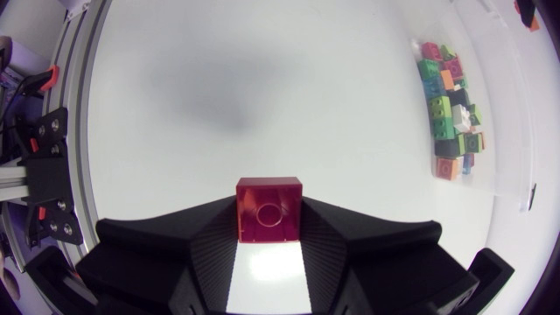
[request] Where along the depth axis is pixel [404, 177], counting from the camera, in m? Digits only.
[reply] 0.223
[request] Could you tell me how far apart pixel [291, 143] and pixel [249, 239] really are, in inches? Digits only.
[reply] 4.8
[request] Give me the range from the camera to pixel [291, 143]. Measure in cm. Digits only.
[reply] 20.3
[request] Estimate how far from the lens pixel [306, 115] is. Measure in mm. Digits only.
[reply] 206
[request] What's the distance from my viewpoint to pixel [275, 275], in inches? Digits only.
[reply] 7.6
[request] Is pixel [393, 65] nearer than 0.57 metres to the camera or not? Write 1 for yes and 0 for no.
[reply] 1
